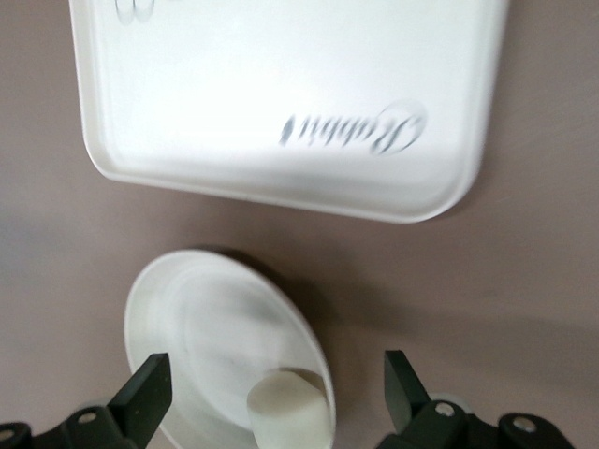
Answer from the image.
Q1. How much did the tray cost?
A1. Can't tell from the photo.

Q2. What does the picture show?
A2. A white tray with dark lettering and a round white dish holding a pale, rounded object sit on a brownish surface, with two black gripper fingers at the bottom.

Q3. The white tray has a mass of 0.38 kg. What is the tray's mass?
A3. 0.38 kg.

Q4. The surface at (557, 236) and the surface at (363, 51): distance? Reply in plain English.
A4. Going straight from the surface at (557, 236) to the surface at (363, 51) covers 13.4 centimeters.

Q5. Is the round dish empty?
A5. No, something pale is in it.

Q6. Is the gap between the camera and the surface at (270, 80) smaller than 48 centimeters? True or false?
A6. true

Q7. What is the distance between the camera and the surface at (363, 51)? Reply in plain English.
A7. The distance from the camera to the surface at (363, 51) is 19.0 centimeters.

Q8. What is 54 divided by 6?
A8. 54 divided by 6 is 9.

